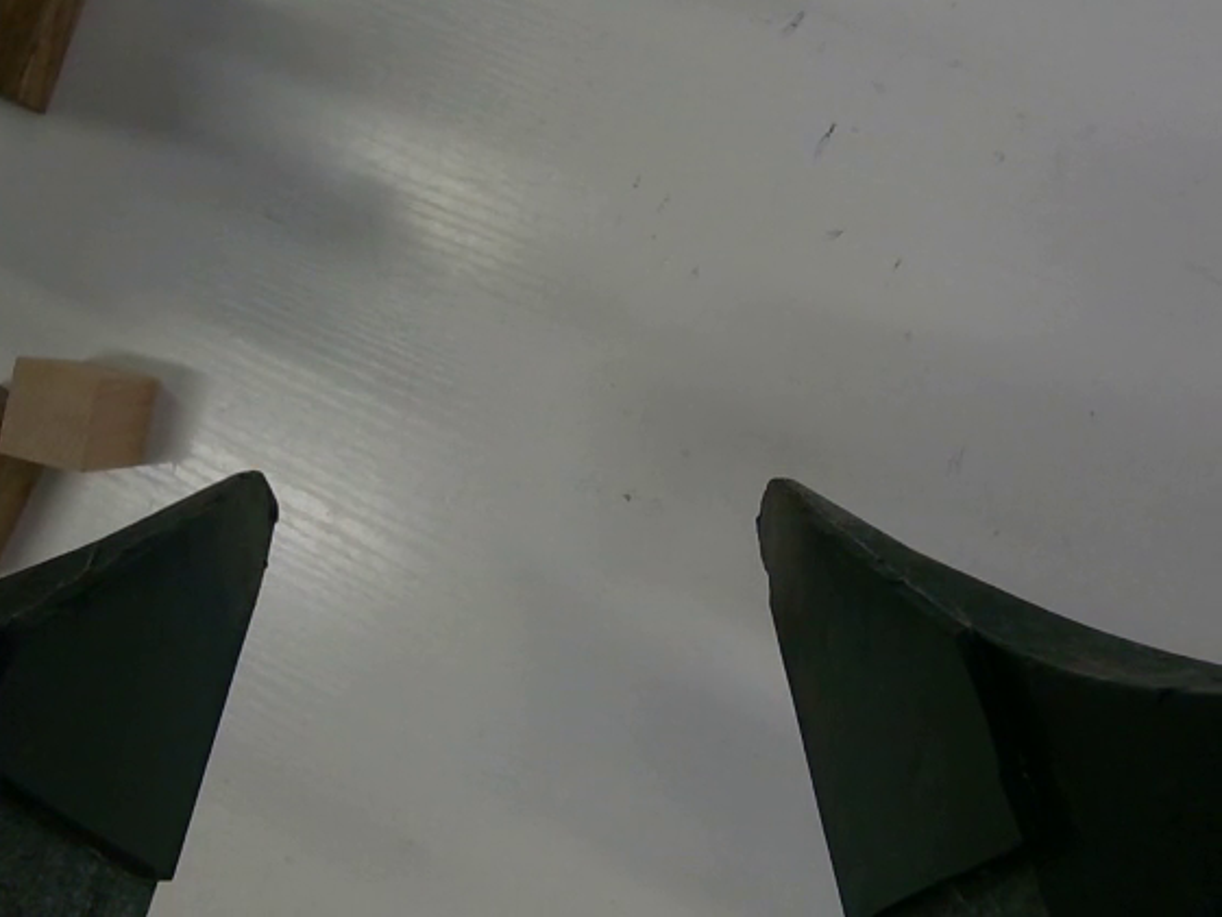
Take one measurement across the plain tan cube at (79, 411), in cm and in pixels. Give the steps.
Actual size ≈ 3.2 cm
Opposite edges: (68, 470), (88, 365)
Size in the image = √((88 - 68)² + (470 - 365)²) = 107 px
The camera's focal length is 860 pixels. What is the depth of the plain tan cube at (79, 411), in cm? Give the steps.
Depth = focal length · actual size / size in the image = 860 · 3.2 / 107 = 25.7 cm
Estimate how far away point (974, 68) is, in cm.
24.9
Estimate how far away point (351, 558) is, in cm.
27.0
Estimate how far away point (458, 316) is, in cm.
26.7
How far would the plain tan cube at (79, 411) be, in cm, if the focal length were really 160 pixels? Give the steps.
Depth = focal length · actual size / size in the image = 160 · 3.2 / 107 = 4.8 cm
